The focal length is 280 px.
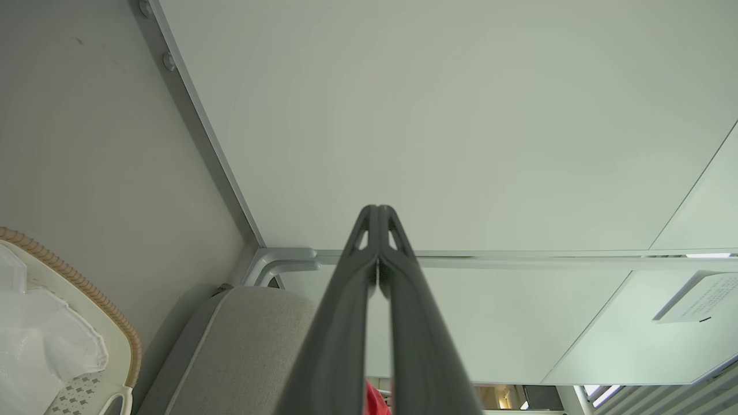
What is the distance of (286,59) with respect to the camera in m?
0.525

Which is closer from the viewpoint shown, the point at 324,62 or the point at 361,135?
the point at 324,62

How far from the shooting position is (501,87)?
1.695 ft

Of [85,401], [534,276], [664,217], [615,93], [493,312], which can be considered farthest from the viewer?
[493,312]

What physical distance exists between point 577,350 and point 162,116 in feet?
5.074

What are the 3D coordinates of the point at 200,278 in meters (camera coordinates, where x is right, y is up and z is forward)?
(-0.427, -0.204, 0.698)

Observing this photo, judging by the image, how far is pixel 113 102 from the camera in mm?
479

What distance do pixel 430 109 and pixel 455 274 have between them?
50.9cm

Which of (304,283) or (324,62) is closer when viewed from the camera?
(324,62)

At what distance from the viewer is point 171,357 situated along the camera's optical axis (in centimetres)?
54.1

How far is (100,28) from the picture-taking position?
0.450m

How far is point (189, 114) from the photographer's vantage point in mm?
660

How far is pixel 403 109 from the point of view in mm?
566

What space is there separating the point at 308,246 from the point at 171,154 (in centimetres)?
42.2

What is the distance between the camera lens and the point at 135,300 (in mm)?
518

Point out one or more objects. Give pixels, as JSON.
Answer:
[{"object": "pale wall placard", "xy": [696, 297]}]

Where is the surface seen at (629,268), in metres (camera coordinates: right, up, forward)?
(0.716, -0.199, 0.750)

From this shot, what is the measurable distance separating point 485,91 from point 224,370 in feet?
2.310
